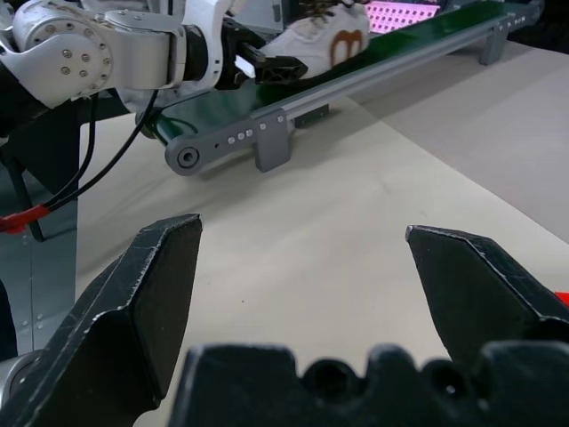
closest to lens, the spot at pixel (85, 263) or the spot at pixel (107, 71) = spot at pixel (107, 71)
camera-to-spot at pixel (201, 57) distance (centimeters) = 31.5
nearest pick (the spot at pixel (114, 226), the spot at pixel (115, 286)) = spot at pixel (115, 286)
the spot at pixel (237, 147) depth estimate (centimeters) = 34.7
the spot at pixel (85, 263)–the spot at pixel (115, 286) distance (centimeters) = 29.7
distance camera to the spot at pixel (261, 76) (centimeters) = 34.6
